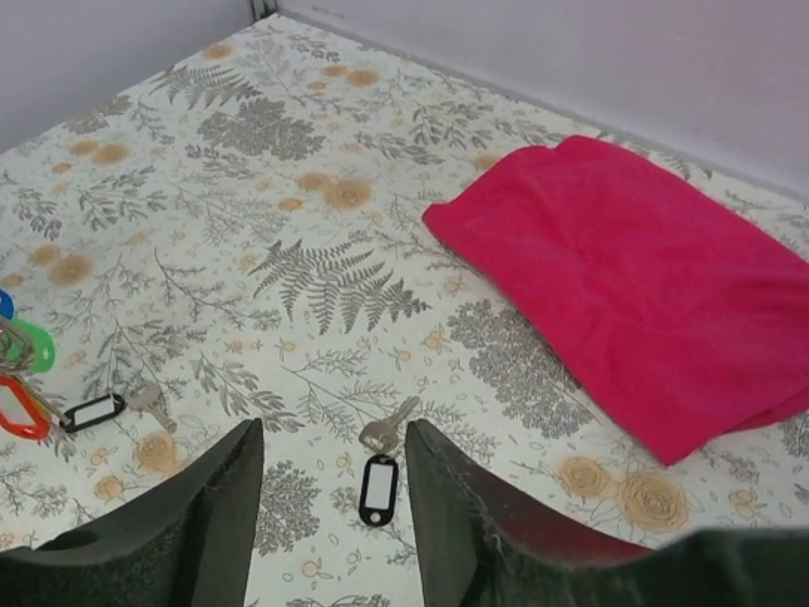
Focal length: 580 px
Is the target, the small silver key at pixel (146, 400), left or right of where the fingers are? left
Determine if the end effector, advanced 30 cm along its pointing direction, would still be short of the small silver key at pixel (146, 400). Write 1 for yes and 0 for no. 0
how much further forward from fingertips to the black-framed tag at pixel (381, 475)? about 10.2 cm
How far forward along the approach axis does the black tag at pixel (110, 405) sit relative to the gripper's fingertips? about 16.6 cm
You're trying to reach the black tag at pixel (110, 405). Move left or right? left
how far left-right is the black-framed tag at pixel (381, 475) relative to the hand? 2.8 cm right
